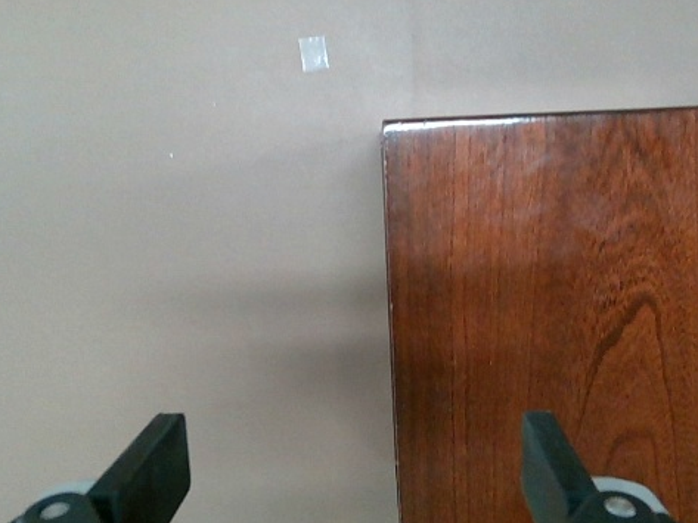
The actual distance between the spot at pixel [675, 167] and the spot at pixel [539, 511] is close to 0.27 m.
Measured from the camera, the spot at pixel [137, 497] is 0.13 m away.
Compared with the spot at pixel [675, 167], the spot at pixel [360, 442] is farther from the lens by 0.26 m.
